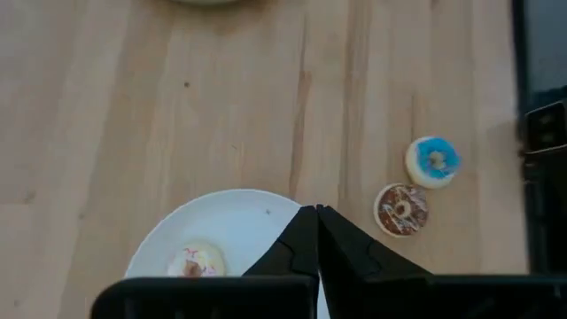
Compared with the point at x=124, y=76, is the point at x=73, y=272 farther from the camera? Format: JSON -> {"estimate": false}
In this image, which is closer: the point at x=111, y=34 or the point at x=218, y=201? Format: JSON -> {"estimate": "point at x=218, y=201"}
What's the camera depth reading for the point at x=215, y=159 (cm)? Format: JSON -> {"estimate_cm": 27.9}
How far is it from the point at x=3, y=221 over to the point at x=215, y=159 (cm)? Format: JSON -> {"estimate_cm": 19.8}
is the point at x=3, y=221 further away than 10 cm from cam
Format: JSON -> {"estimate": true}
How far into the scene is the point at x=436, y=164, counting from the camera (cm)? Format: JSON -> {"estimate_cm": 26.9}
